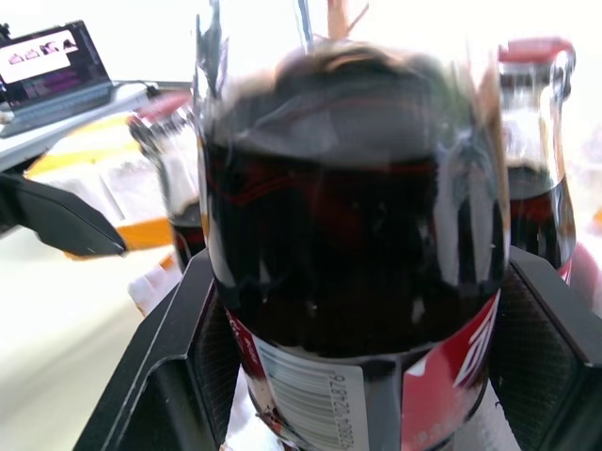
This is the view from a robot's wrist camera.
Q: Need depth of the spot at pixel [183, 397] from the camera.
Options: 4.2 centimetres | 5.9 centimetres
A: 5.9 centimetres
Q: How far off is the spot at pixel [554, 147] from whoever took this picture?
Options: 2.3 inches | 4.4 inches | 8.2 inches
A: 4.4 inches
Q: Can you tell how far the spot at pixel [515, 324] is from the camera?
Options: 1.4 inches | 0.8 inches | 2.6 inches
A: 2.6 inches
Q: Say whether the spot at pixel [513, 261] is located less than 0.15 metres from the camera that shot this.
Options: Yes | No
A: Yes
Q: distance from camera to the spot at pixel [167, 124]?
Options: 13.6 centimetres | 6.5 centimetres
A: 13.6 centimetres
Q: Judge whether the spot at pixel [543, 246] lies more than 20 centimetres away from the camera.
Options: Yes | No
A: No
